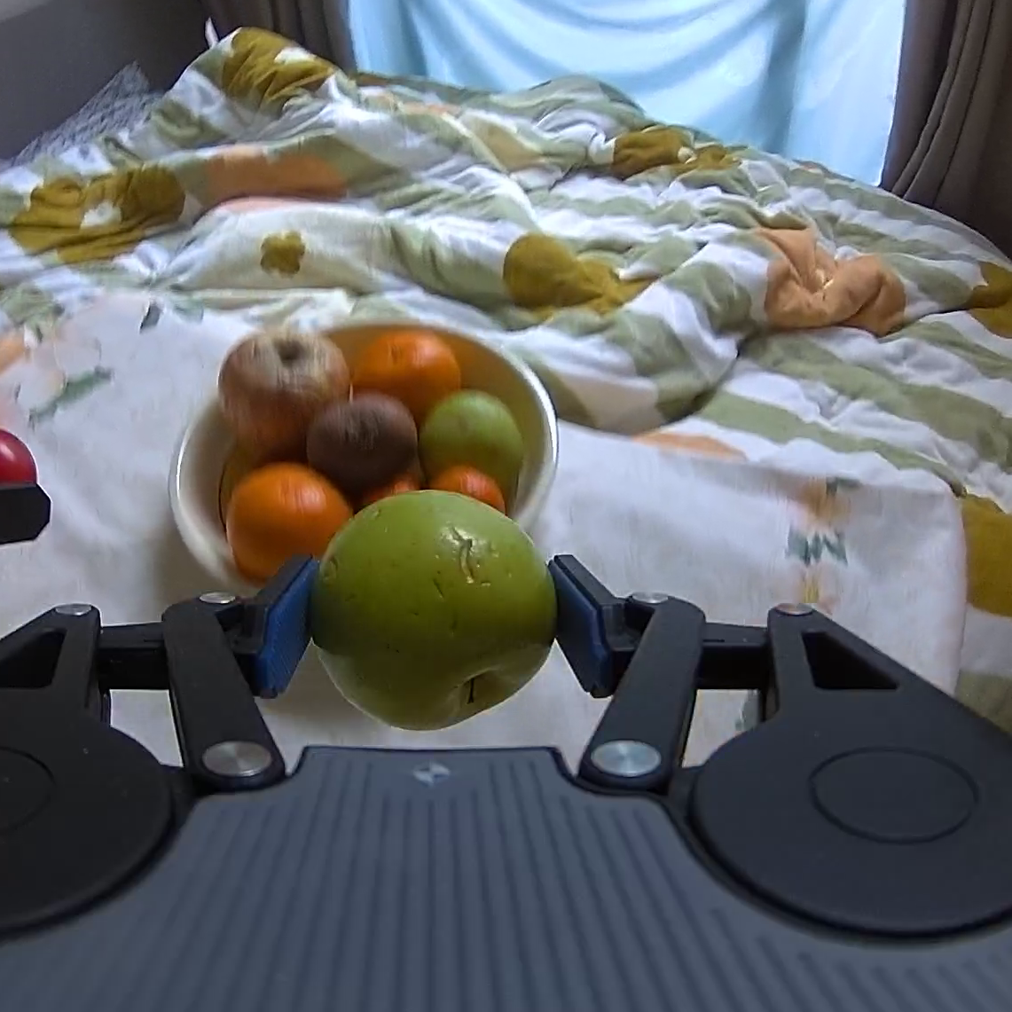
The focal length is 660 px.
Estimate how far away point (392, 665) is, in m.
0.11
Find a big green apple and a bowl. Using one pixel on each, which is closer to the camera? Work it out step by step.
Big green apple: pixel (431, 595), depth ~ 11.0 cm
Bowl: pixel (205, 451), depth ~ 34.3 cm
Depths: 11.0 < 34.3
Closer: big green apple
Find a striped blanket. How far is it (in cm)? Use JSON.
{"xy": [693, 291], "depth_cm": 65.7}
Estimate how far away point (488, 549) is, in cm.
11.5
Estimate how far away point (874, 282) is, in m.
0.68
